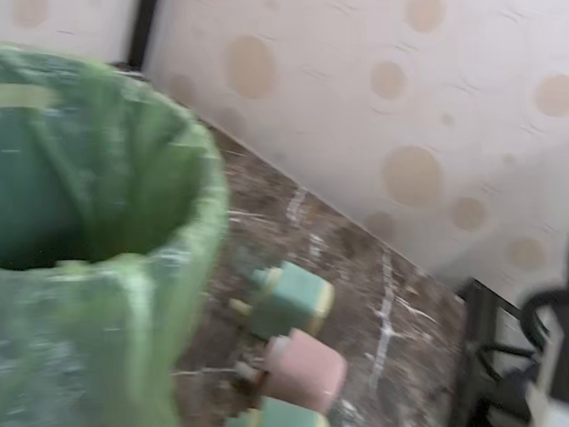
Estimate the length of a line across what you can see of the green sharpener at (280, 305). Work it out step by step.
Real span ≈ 8.6 cm
Edge pixels: (263, 338), (300, 267)
Span in pixels = √((300 - 263)² + (338 - 267)²) = 80 px
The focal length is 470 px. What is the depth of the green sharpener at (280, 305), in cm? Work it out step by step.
Distance from the camera = focal length × real span / span in pixels = 470 × 8.6 / 80 = 50.5 cm
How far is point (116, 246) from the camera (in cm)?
40.8
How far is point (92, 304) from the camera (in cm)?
22.1
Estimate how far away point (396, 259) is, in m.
0.77
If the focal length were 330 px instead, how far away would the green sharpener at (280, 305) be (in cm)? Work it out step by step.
Distance from the camera = focal length × real span / span in pixels = 330 × 8.6 / 80 = 35.5 cm
